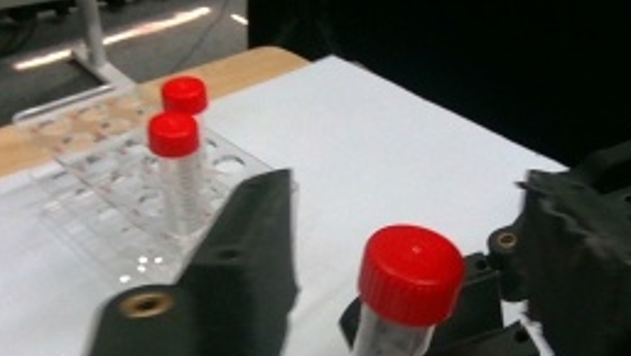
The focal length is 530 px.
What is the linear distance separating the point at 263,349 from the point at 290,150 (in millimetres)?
365

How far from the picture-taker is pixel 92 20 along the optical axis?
5.505 ft

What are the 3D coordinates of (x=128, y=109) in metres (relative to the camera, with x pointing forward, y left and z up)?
(0.347, 0.116, 0.043)

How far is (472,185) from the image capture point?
16.69 inches

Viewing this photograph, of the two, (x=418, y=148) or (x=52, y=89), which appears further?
(x=52, y=89)

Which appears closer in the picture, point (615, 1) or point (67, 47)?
point (615, 1)

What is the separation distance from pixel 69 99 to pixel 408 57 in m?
1.016

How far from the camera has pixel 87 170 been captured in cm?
29.4

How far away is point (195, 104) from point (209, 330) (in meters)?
0.189

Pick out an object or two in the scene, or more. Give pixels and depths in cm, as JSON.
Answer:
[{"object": "cap", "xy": [408, 273], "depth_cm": 10.1}]

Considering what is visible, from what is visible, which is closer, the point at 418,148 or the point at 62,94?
the point at 418,148

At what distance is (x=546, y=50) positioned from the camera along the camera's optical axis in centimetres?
92.9

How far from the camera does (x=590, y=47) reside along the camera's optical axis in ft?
2.804

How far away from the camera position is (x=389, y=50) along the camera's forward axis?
4.294 feet

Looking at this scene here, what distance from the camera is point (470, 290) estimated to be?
131 millimetres

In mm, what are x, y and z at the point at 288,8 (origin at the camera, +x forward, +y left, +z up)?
(1499, 71, 467)

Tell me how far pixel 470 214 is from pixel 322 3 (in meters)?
1.192

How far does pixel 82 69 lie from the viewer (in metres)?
1.803
